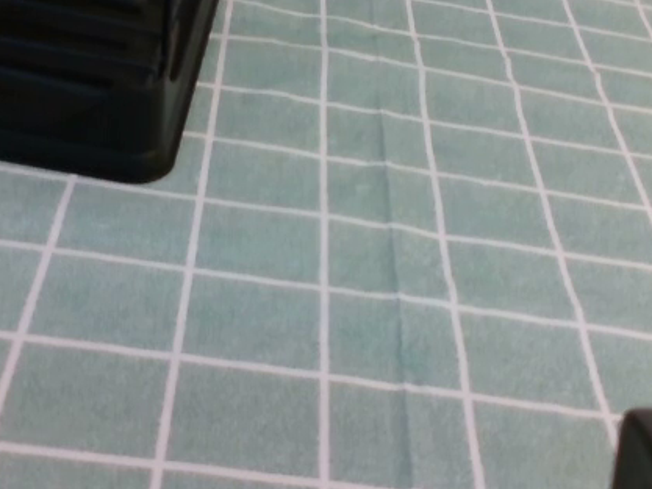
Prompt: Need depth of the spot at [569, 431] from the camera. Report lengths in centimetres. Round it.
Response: Its depth is about 32 cm.

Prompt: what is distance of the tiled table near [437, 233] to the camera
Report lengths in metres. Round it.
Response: Its depth is about 0.38 m.

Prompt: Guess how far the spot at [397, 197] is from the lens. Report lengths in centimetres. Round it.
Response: Estimated at 39 cm.

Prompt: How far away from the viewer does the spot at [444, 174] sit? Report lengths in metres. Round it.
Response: Close to 0.41 m.

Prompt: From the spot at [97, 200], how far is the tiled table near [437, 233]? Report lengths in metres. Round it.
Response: 0.13 m or so.

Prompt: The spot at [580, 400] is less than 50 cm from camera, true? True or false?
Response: true

